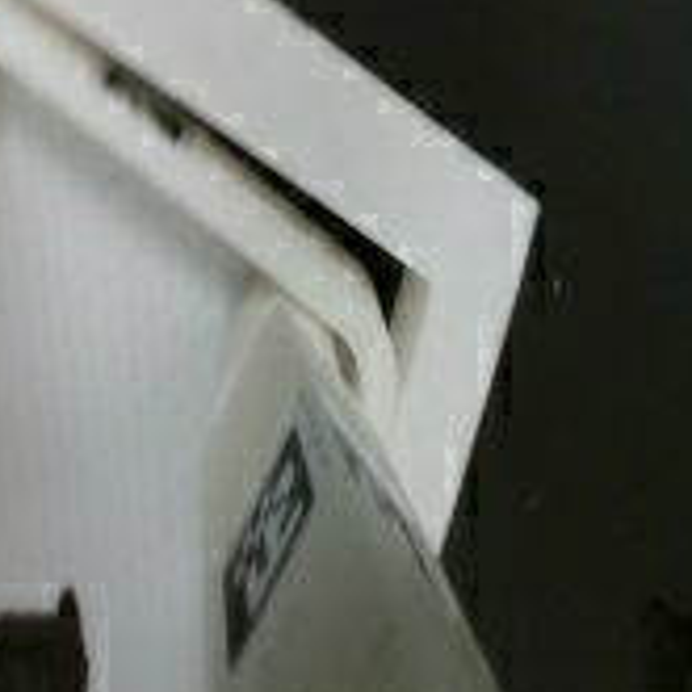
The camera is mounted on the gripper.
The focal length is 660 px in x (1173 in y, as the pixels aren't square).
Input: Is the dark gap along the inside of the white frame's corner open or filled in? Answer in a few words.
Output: It's open.
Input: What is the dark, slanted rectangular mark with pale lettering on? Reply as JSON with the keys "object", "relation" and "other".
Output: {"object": "dark rectangular mark", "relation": "on", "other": "greyish tapered piece"}
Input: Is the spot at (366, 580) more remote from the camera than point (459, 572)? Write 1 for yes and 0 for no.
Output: 0
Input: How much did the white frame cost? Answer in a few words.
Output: Can't tell from the photo.
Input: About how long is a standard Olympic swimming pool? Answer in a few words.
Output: 50 metres.
